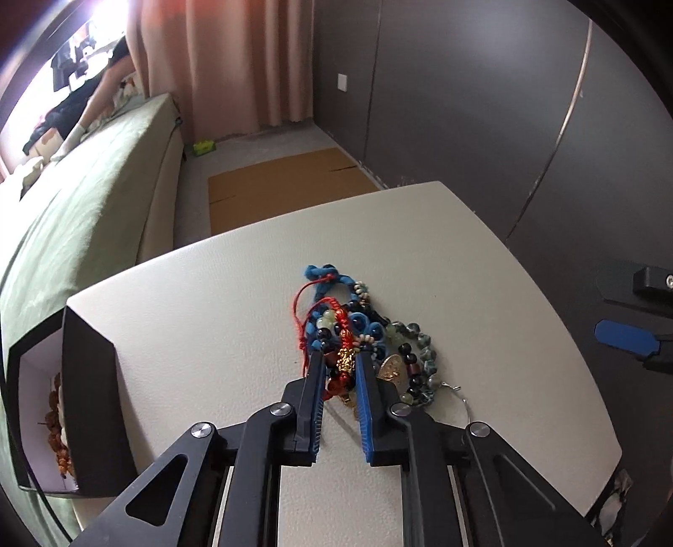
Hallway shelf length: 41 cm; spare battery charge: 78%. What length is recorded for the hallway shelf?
The hallway shelf is recorded as 41 cm long.
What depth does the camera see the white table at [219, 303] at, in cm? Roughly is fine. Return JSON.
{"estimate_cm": 17}
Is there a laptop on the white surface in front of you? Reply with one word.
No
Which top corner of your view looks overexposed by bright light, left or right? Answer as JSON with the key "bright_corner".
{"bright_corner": "left"}
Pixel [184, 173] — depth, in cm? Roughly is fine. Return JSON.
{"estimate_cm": 109}
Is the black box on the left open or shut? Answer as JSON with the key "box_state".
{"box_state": "open"}
